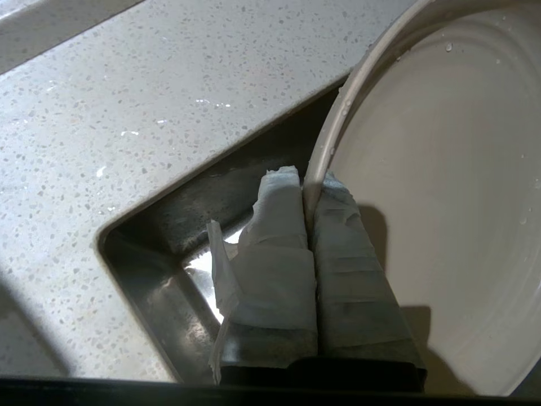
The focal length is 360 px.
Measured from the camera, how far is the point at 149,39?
302mm

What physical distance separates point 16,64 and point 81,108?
65 mm

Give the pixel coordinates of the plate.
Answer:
(470, 186)

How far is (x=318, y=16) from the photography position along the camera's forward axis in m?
0.321

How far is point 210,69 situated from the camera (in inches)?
11.80

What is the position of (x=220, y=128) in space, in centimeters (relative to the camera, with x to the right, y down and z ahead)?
(-3.9, -5.9, 28.8)

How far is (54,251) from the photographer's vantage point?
0.255 m

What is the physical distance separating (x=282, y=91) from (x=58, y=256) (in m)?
0.209

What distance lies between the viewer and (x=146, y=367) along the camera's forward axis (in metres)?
0.243

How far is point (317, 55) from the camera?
31.1 cm

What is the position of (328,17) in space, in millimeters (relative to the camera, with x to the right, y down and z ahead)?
(51, -164, 321)

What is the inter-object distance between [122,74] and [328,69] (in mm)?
169

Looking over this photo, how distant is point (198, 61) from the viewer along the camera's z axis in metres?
0.301

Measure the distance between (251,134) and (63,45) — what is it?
17.1 centimetres

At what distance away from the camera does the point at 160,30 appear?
305 millimetres
